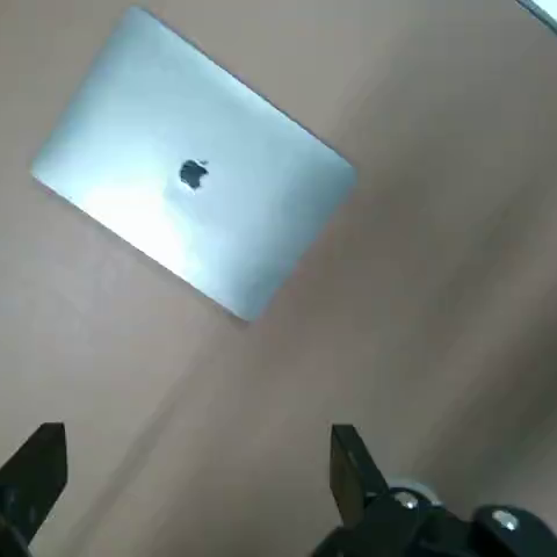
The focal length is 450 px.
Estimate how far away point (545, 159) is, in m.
0.50
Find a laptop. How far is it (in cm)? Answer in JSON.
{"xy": [165, 147], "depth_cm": 48.7}
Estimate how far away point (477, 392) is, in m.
0.54
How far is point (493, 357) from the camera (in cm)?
53.6
